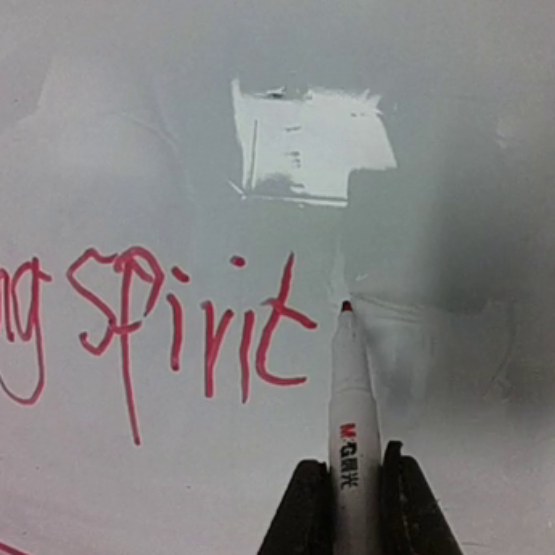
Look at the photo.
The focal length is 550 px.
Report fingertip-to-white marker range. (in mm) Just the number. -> 9
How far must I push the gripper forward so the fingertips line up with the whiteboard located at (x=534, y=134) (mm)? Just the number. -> 67
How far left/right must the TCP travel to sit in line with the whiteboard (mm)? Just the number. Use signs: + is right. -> 44
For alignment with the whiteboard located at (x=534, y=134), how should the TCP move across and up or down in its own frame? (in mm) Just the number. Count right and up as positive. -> 44, 43
